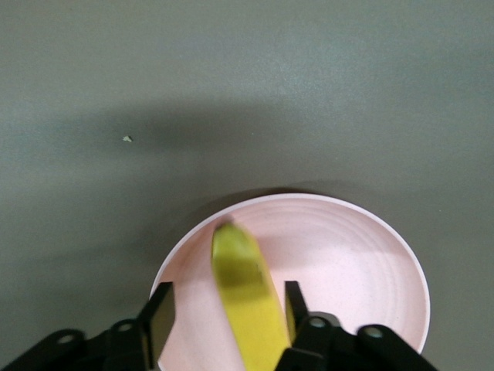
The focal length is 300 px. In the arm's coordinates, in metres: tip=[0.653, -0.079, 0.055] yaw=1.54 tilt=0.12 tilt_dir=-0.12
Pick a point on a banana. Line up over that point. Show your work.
Banana: pixel (248, 297)
Spot straight below the gripper: (231, 276)
Offset right in the image ~ 0.011 m
Offset up in the image ~ -0.014 m
Image right, in the arm's axes = (cos(yaw), sin(yaw)) = (cos(1.54), sin(1.54)) = (0.031, 1.000)
Image up, in the arm's axes = (-sin(yaw), cos(yaw)) = (-1.000, 0.031)
Move = offset right * image right + offset up * image up = 0.011 * (0.031, 1.000) + (-0.014) * (-1.000, 0.031) = (0.014, 0.011) m
Target = tip + move = (0.653, -0.079) + (0.014, 0.011) = (0.667, -0.068) m
Distance to move = sqrt(0.014**2 + 0.011**2) = 0.018 m
Already lined up (within 0.02 m)? 0.018 < 0.02, so yes
